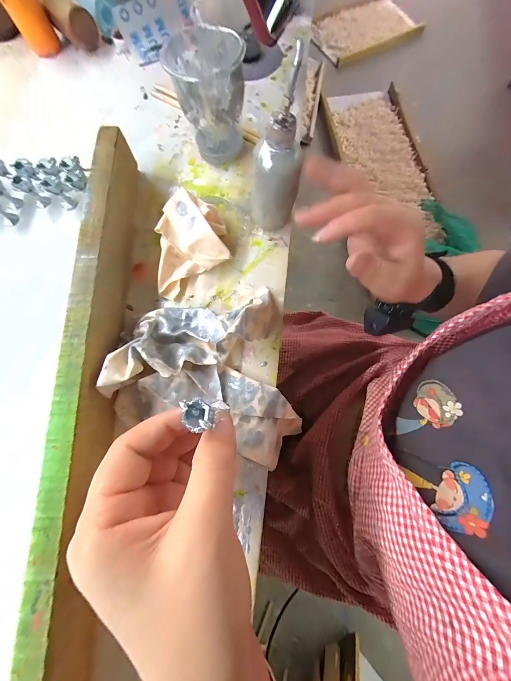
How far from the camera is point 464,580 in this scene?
126mm

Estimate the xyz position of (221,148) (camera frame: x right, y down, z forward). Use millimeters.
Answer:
(-34, -188, 247)

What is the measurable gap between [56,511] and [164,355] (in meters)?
0.113

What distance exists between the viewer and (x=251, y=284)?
0.233m

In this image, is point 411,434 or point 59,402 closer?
point 59,402

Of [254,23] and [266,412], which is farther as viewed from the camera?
[254,23]

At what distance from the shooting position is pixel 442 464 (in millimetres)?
166

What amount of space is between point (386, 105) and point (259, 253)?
6.757ft

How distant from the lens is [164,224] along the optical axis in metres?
0.218

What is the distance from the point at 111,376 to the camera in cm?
17.6

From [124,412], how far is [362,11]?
9.176 feet

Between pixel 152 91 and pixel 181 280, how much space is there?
25.2 cm

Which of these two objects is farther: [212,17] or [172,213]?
[212,17]

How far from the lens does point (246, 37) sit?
0.920 feet

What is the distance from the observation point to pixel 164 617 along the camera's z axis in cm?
8.9

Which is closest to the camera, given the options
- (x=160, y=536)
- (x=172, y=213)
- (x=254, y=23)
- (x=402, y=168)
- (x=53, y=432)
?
(x=160, y=536)

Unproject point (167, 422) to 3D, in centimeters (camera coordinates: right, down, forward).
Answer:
(-4.5, 4.2, 12.9)

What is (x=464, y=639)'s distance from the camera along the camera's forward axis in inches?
4.84

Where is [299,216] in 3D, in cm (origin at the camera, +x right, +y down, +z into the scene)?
(3.3, -9.2, 18.7)

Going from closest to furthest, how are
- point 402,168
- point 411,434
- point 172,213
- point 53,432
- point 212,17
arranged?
point 53,432, point 411,434, point 172,213, point 212,17, point 402,168

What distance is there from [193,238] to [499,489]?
0.856 feet

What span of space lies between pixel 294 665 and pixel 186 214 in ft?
4.059

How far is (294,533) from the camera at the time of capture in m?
0.338
